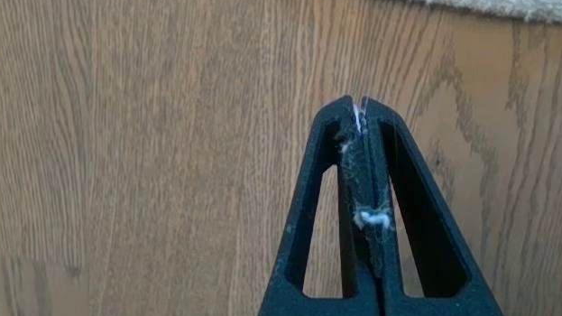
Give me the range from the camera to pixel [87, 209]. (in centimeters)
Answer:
51.7
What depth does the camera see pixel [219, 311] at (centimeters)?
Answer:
55.2
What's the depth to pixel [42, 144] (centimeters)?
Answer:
49.3
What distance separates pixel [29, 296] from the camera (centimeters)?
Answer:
57.0
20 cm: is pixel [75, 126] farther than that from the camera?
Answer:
Yes
